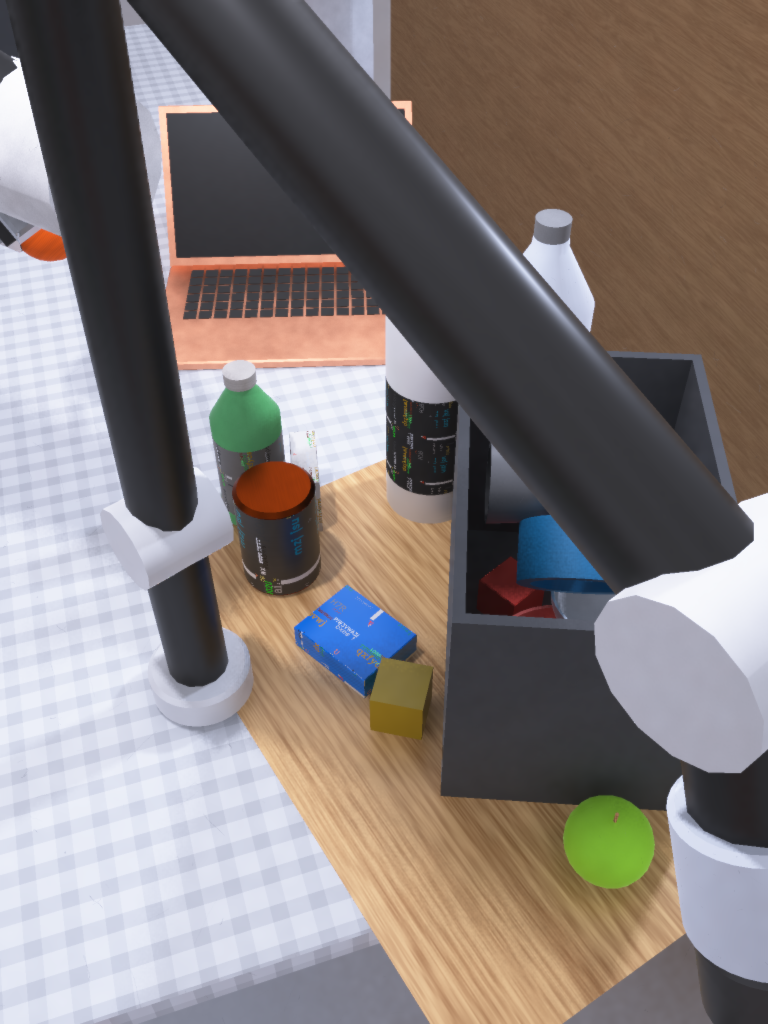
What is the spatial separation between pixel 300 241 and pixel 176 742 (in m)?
0.74

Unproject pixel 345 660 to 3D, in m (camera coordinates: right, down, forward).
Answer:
(-0.033, 0.127, 0.859)

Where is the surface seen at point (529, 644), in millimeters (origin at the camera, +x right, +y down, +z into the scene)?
(94, 86, 652)

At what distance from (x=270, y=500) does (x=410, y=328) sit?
0.55 m

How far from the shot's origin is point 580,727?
71.5cm

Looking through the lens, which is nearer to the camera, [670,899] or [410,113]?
[670,899]

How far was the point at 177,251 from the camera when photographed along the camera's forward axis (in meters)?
1.33

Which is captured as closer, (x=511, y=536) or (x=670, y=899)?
(x=670, y=899)

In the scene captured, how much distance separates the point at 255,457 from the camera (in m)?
0.94

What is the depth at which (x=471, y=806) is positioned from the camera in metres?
0.79

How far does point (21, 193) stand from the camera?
23.96 inches

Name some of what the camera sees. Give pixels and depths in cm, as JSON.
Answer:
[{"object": "can", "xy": [277, 527], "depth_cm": 87.5}, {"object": "cube", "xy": [505, 592], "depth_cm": 88.7}]

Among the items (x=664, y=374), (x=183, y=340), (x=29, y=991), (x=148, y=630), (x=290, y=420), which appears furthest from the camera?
(x=183, y=340)

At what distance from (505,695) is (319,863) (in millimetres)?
203

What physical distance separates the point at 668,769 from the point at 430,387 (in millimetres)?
374

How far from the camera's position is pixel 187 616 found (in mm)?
766

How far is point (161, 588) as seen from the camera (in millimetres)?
743

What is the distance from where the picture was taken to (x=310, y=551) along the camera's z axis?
0.92m
